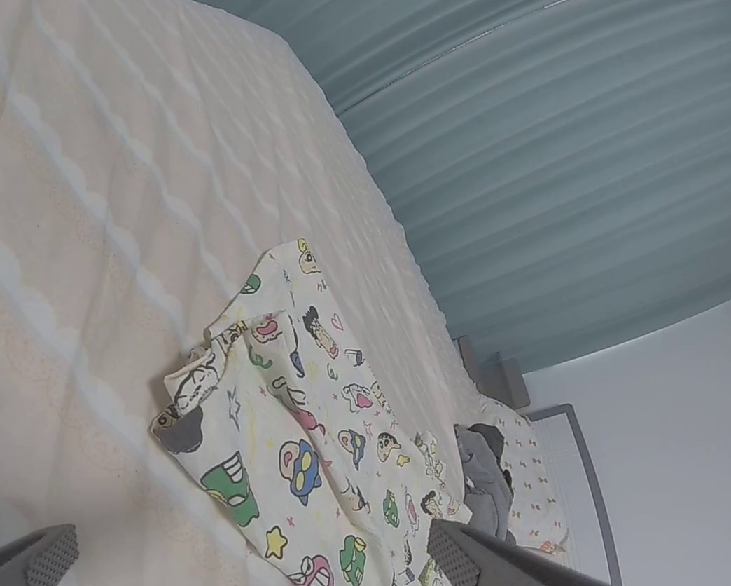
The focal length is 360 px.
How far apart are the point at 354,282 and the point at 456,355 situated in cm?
108.2

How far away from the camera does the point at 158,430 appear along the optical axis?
15.4cm

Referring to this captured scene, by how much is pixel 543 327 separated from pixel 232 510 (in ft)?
6.871

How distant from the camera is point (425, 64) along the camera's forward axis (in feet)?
4.302

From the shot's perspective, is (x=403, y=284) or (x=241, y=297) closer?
(x=241, y=297)

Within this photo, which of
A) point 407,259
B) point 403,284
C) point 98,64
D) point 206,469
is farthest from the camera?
point 407,259

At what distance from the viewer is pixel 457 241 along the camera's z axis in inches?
67.39

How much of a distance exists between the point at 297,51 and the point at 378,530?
1.518m

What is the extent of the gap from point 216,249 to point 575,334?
2154mm

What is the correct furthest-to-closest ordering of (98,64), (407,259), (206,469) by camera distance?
(407,259), (98,64), (206,469)

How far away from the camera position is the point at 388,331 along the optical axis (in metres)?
0.680

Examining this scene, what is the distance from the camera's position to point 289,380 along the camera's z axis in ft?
0.811

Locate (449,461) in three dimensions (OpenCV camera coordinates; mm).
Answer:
(205, 369, 789)

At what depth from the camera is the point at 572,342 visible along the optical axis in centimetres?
202.7

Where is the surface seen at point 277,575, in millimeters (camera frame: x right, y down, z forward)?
(-47, 185, 192)

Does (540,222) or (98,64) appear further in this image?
(540,222)

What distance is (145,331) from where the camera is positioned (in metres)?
0.181

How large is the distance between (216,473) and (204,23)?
692 millimetres

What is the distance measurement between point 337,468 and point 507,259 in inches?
65.59

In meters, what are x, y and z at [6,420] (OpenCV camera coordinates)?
(-0.137, 0.047, 0.090)

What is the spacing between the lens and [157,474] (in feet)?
0.483

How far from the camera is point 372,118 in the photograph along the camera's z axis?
1.411m

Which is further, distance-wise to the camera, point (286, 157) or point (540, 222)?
point (540, 222)
